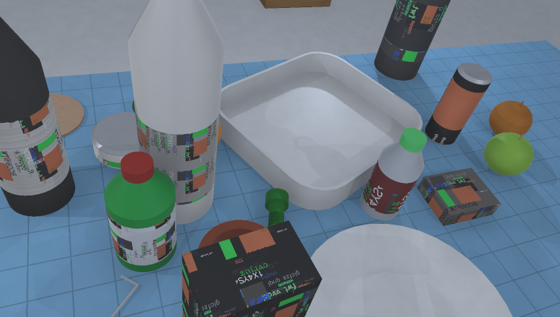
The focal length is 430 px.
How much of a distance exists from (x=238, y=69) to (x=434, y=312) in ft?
1.672

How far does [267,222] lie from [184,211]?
10.8cm

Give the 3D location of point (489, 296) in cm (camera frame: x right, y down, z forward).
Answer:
(24.9, 16.5, 51.7)

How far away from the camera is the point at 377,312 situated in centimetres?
49.8

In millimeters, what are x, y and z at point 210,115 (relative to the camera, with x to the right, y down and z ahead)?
(-70, -43, 440)

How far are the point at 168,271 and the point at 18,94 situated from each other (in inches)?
9.41

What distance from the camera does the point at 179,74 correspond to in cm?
38.1

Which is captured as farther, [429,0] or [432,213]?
[429,0]

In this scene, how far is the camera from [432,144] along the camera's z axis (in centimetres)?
72.8

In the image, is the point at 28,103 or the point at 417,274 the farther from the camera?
the point at 417,274

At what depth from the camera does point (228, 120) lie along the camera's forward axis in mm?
625

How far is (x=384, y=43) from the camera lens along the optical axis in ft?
2.711

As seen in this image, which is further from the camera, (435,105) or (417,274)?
(435,105)

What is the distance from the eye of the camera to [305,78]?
0.795 m

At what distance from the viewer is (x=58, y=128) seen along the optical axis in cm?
48.0

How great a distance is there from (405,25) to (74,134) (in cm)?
57.5

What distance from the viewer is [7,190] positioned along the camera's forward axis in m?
0.487
